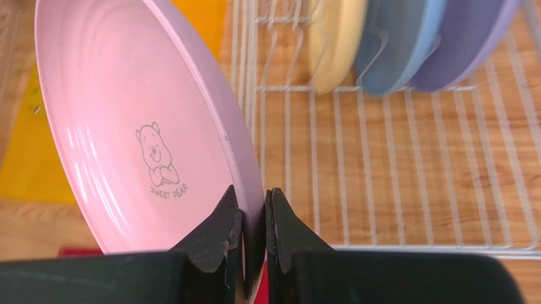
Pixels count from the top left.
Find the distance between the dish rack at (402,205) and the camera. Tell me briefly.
Approximately 40.1 cm.

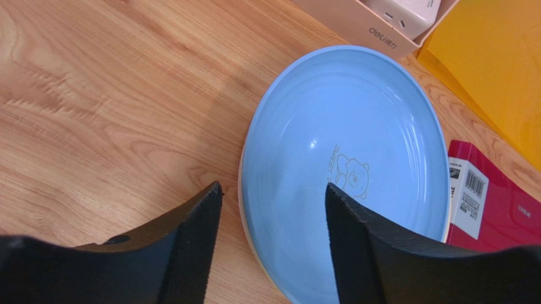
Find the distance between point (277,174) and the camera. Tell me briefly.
Approximately 19.6 cm.

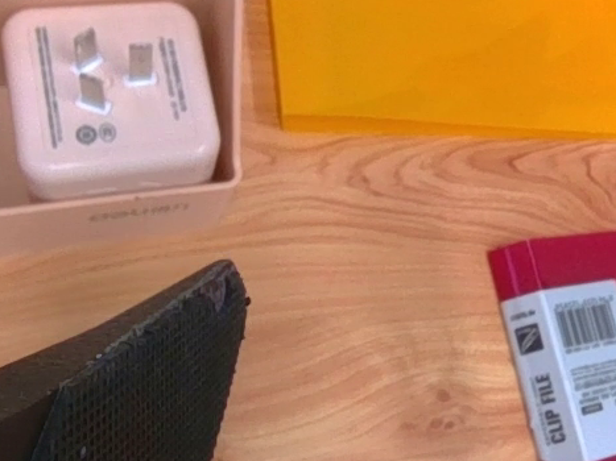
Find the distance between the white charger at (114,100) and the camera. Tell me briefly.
Approximately 27.3 cm.

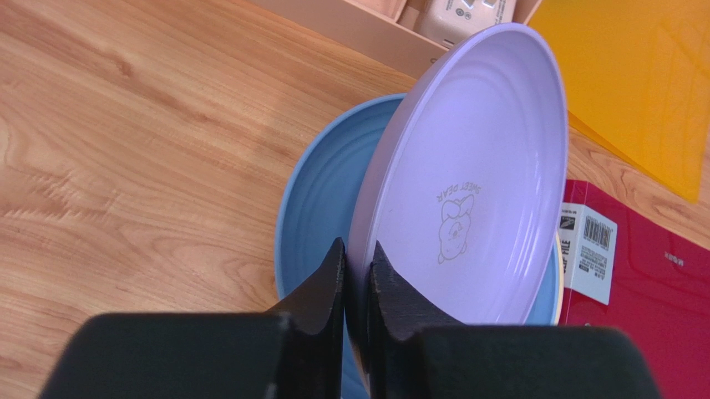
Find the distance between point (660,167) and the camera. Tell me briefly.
Approximately 34.4 cm.

